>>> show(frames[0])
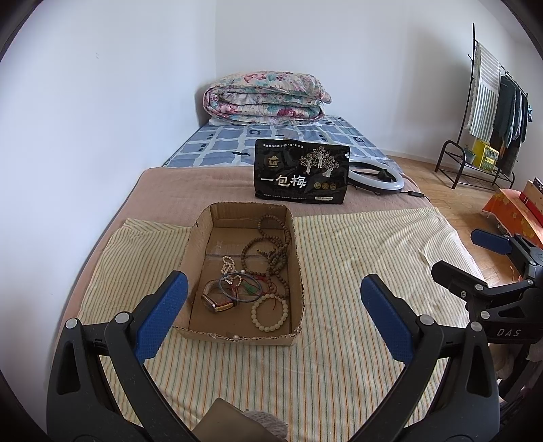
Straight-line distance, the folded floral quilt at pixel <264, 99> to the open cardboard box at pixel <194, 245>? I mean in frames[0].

1020 millimeters

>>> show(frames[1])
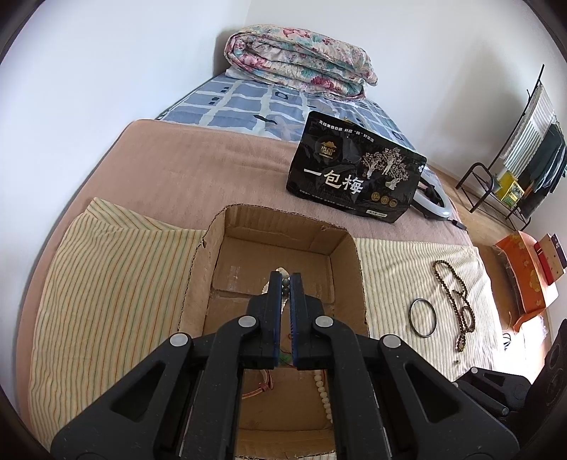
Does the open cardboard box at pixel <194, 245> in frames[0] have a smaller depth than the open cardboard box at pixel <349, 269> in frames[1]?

no

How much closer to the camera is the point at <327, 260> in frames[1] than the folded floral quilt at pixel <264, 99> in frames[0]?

767 millimeters

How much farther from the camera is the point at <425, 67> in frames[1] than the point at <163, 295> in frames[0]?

960 millimeters

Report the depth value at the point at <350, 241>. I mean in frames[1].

263 millimeters

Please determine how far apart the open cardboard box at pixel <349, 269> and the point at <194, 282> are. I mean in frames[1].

176 millimeters

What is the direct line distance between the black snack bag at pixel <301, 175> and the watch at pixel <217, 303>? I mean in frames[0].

350 millimeters

